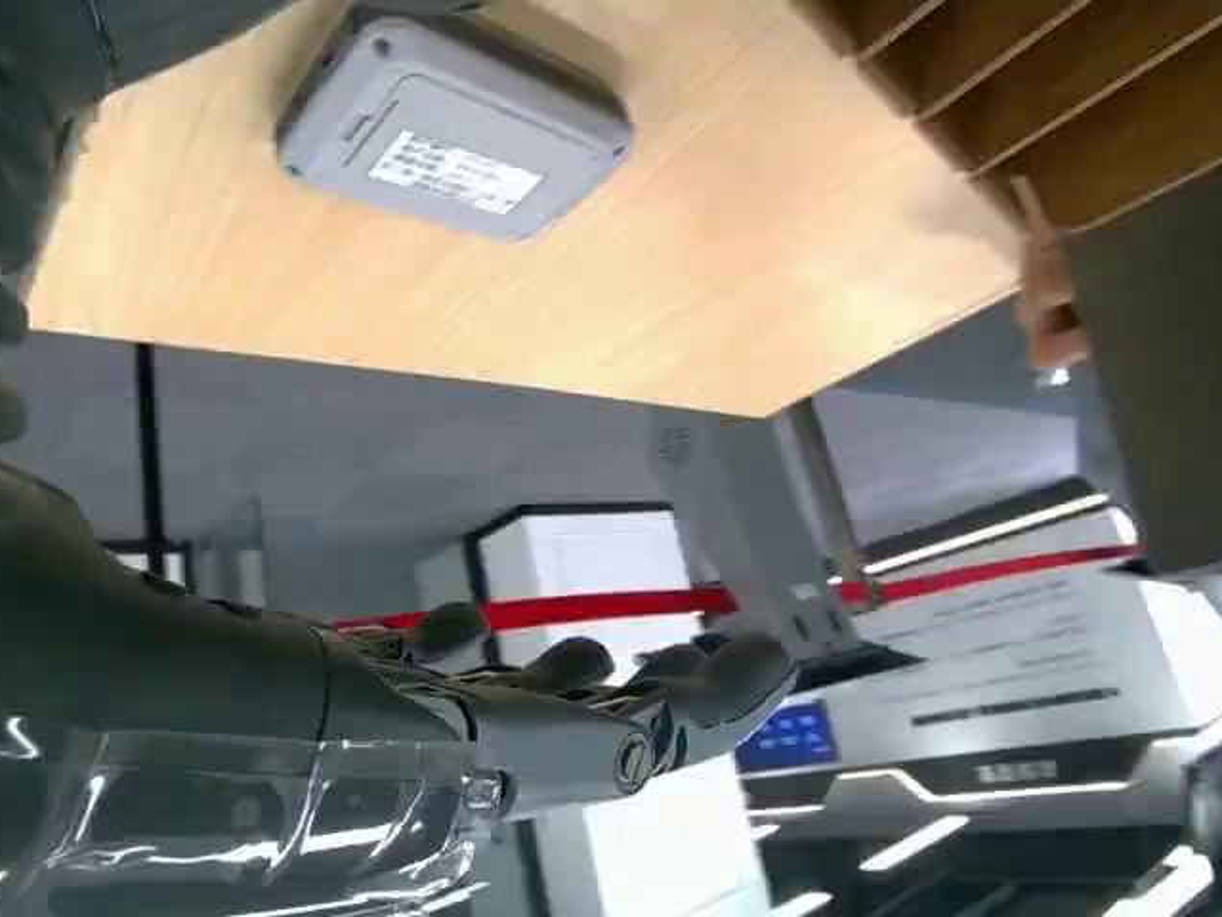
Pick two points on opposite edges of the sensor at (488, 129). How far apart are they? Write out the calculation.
True span ≈ 12.3 cm
Opposite edges: (306, 77), (618, 166)
Span in pixels = sqrt((618 - 306)^2 + (166 - 77)^2) = 324 px
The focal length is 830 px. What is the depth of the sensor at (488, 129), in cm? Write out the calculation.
Depth = focal length * true span / span in pixels = 830 * 12.3 / 324 = 31.5 cm
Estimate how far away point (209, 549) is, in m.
3.219
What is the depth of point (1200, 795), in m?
4.097
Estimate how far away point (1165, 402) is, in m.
0.277
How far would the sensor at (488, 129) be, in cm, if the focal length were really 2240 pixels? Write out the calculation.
Depth = focal length * true span / span in pixels = 2240 * 12.3 / 324 = 85.0 cm
